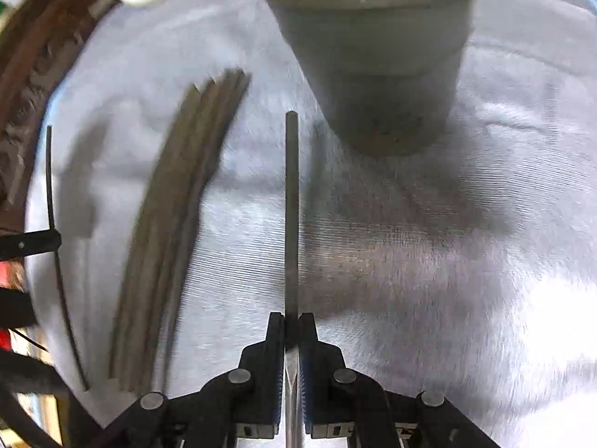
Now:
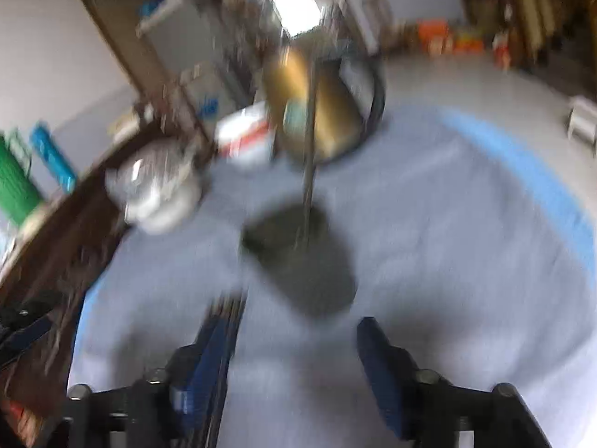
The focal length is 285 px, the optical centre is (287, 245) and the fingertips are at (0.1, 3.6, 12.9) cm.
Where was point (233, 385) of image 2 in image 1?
[204, 219]
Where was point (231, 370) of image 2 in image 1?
[206, 197]
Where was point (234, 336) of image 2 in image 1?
[221, 140]
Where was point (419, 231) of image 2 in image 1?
[549, 71]
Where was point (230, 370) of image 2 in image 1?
[204, 197]
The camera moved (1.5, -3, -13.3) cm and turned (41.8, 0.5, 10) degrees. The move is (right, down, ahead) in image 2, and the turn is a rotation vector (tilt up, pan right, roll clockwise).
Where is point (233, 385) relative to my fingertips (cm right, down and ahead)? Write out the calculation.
Match in image 1: (204, 219)
Lens distortion: too large to triangulate
Depth ≈ 26.0 cm
Right of the camera ≈ -5.5 cm
Down from the camera ≈ 14.1 cm
Offset = (right, down, depth) − fingertips = (-5.5, 14.1, 26.0) − (0.1, 3.6, 12.9) = (-5.6, 10.5, 13.1) cm
Would the fingertips close on that exact spot? no
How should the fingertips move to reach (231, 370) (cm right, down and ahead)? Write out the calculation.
Match in image 1: (206, 197)
Lens distortion: too large to triangulate
Depth ≈ 27.3 cm
Right of the camera ≈ -5.9 cm
Down from the camera ≈ 13.0 cm
Offset = (right, down, depth) − fingertips = (-5.9, 13.0, 27.3) − (0.1, 3.6, 12.9) = (-6.0, 9.4, 14.4) cm
Would the fingertips close on that exact spot? no
